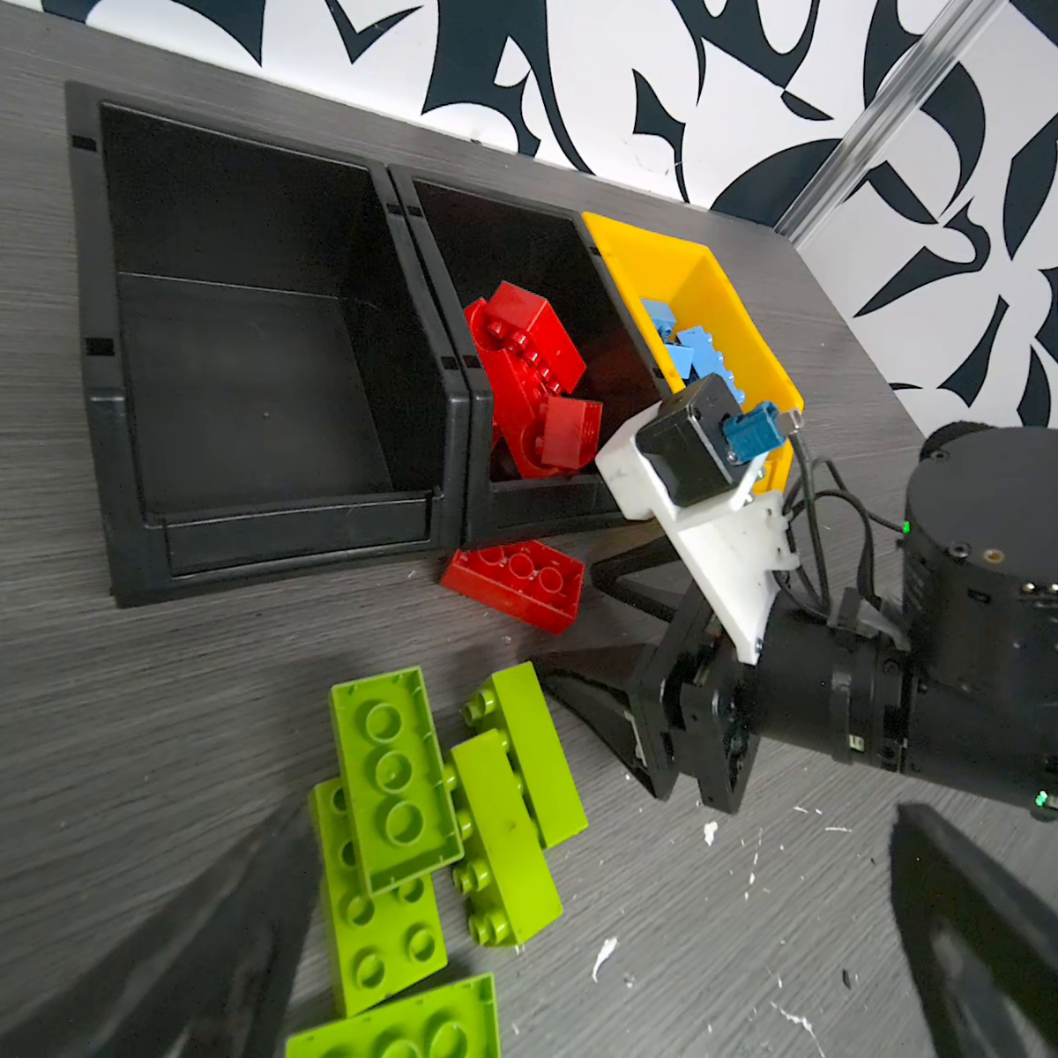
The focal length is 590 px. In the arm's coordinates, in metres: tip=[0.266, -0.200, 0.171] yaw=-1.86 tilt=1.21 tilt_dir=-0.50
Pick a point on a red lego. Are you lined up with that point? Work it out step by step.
Red lego: at (518, 578)
Going straight down, the gripper lands at: (379, 940)
Gap right in the picture ≈ 0.034 m
Gap up in the picture ≈ 0.133 m
Picture right, in the arm's axes = (cos(yaw), sin(yaw)) = (cos(-1.86), sin(-1.86)) = (-0.285, -0.958)
Picture up, in the arm's axes = (-sin(yaw), cos(yaw)) = (0.958, -0.285)
Move = gap right × picture right + gap up × picture up = 0.034 × (-0.285, -0.958) + 0.133 × (0.958, -0.285) = (0.118, -0.070) m
Target = tip + move = (0.266, -0.200) + (0.118, -0.070) = (0.384, -0.270) m
Length of the move = √(0.118² + (-0.070)²) = 0.137 m
Lined up (within 0.02 m)? 0.137 ≥ 0.02, so no
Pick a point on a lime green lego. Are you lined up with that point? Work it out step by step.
Lime green lego: at (407, 839)
Going straight down, the gripper lands at: (379, 940)
Gap right in the picture ≈ 0.001 m
Gap up in the picture ≈ 0.025 m
Picture right, in the arm's axes = (cos(yaw), sin(yaw)) = (cos(-1.86), sin(-1.86)) = (-0.285, -0.958)
Picture up, in the arm's axes = (-sin(yaw), cos(yaw)) = (0.958, -0.285)
Move = gap right × picture right + gap up × picture up = 0.001 × (-0.285, -0.958) + 0.025 × (0.958, -0.285) = (0.024, -0.008) m
Target = tip + move = (0.266, -0.200) + (0.024, -0.008) = (0.290, -0.208) m
Length of the move = √(0.024² + (-0.008)²) = 0.025 m
Lined up (within 0.02 m)? 0.025 ≥ 0.02, so no
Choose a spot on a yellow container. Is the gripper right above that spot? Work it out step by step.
Yellow container: at (666, 270)
Going straight down, the gripper lands at: (379, 940)
Gap right in the picture ≈ 0.114 m
Gap up in the picture ≈ 0.386 m
Picture right, in the arm's axes = (cos(yaw), sin(yaw)) = (cos(-1.86), sin(-1.86)) = (-0.285, -0.958)
Picture up, in the arm's axes = (-sin(yaw), cos(yaw)) = (0.958, -0.285)
Move = gap right × picture right + gap up × picture up = 0.114 × (-0.285, -0.958) + 0.386 × (0.958, -0.285) = (0.337, -0.219) m
Target = tip + move = (0.266, -0.200) + (0.337, -0.219) = (0.603, -0.419) m
Length of the move = √(0.337² + (-0.219)²) = 0.402 m
Lined up (within 0.02 m)? 0.402 ≥ 0.02, so no
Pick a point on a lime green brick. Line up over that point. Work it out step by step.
Lime green brick: at (507, 887)
Going straight down, the gripper lands at: (379, 940)
Gap right in the picture ≈ 0.037 m
Gap up in the picture ≈ 0.014 m
Picture right, in the arm's axes = (cos(yaw), sin(yaw)) = (cos(-1.86), sin(-1.86)) = (-0.285, -0.958)
Picture up, in the arm's axes = (-sin(yaw), cos(yaw)) = (0.958, -0.285)
Move = gap right × picture right + gap up × picture up = 0.037 × (-0.285, -0.958) + 0.014 × (0.958, -0.285) = (0.003, -0.039) m
Target = tip + move = (0.266, -0.200) + (0.003, -0.039) = (0.269, -0.239) m
Length of the move = √(0.003² + (-0.039)²) = 0.039 m
Already lined up (within 0.02 m)? 0.039 ≥ 0.02, so no
